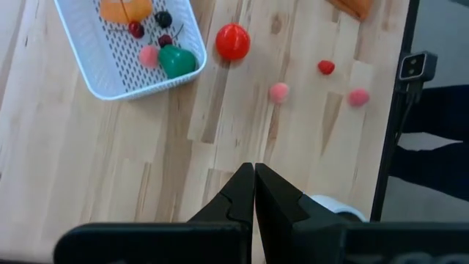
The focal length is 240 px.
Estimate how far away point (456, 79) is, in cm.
152.0
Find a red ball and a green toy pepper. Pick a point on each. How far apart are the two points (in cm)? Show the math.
Red ball: at (233, 39), depth ≈ 35.8 cm
Green toy pepper: at (178, 61), depth ≈ 34.1 cm
Gap in the image plane ≈ 8.7 cm
Depth gap = 35.8 − 34.1 = 1.7 cm
Total distance = √(gap in the image plane² + depth gap²) = √(8.7² + 1.7²) = 8.9 cm
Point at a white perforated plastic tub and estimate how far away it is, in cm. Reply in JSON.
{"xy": [119, 80], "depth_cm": 36.2}
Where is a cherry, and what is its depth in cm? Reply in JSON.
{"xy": [135, 28], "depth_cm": 35.1}
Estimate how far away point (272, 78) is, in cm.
40.7
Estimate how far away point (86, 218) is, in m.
0.356
